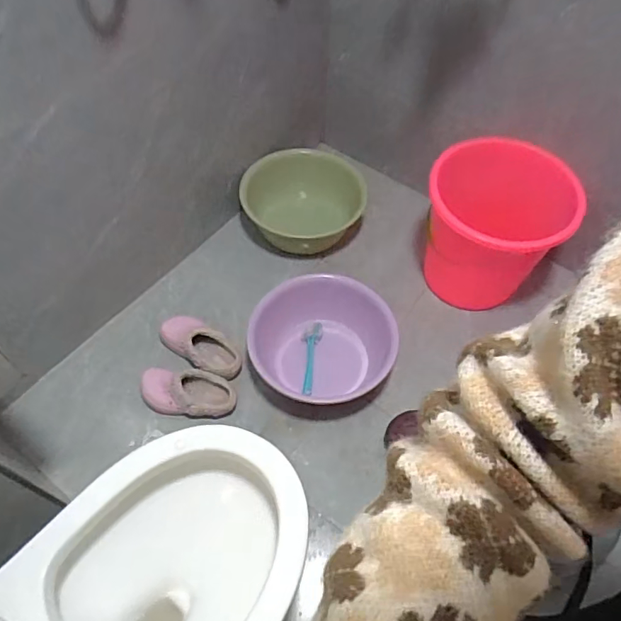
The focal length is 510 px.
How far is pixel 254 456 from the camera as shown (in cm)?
81.4

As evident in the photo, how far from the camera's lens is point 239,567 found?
0.903 meters

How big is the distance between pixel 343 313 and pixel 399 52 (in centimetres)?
71.8

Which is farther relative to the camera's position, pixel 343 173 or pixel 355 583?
pixel 343 173

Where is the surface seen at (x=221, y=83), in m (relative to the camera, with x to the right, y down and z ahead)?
(-0.217, -0.543, 1.299)

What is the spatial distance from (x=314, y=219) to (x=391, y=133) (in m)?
0.380

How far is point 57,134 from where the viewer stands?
0.998m

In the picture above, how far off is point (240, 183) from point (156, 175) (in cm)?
24.7

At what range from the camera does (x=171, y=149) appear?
1265 mm

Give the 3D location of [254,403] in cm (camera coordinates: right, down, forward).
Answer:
(-13.4, 22.7, 120.4)

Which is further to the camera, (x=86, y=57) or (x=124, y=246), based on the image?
(x=124, y=246)

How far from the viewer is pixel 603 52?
1.156 meters

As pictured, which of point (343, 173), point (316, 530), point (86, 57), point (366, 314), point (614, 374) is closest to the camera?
point (614, 374)

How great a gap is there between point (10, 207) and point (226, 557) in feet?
2.537

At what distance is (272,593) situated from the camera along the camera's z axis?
73.8 centimetres

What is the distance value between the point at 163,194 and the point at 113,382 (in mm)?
484

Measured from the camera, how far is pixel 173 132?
1.242 m

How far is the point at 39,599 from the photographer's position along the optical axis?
2.220 ft

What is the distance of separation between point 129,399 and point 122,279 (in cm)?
30.2

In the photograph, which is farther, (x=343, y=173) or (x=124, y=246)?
(x=343, y=173)

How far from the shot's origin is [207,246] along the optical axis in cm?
144.9

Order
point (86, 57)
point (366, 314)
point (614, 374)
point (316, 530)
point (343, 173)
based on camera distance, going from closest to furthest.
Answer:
point (614, 374)
point (86, 57)
point (316, 530)
point (366, 314)
point (343, 173)

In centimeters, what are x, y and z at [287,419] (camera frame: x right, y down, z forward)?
(-5.6, 26.4, 120.1)
